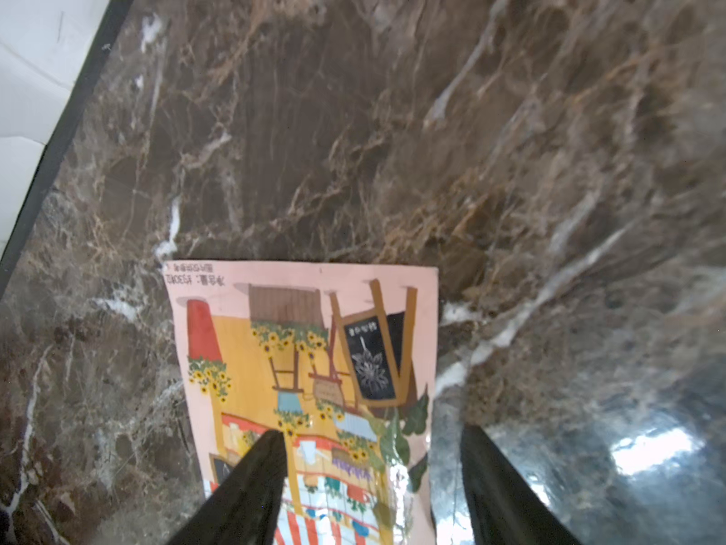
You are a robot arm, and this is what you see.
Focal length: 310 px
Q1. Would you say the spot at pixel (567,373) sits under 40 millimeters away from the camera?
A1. No.

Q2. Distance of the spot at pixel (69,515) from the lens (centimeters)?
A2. 20.6 centimeters.

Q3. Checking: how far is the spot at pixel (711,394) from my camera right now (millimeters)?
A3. 76 millimeters or so.

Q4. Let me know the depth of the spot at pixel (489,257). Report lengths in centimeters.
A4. Maybe 8.8 centimeters.

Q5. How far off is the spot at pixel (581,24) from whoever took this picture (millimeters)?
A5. 71 millimeters, roughly.

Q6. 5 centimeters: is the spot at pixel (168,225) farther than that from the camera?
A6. Yes.

